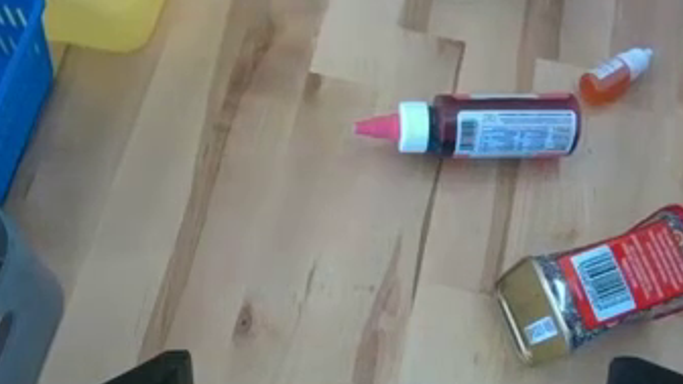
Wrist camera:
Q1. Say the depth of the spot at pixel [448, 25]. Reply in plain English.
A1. Looking through the camera, the spot at pixel [448, 25] is about 0.415m away.

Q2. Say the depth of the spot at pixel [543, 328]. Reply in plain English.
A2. Looking through the camera, the spot at pixel [543, 328] is about 0.294m away.

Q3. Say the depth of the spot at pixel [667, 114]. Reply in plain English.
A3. Looking through the camera, the spot at pixel [667, 114] is about 0.394m away.

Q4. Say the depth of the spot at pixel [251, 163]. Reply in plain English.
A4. Looking through the camera, the spot at pixel [251, 163] is about 0.372m away.

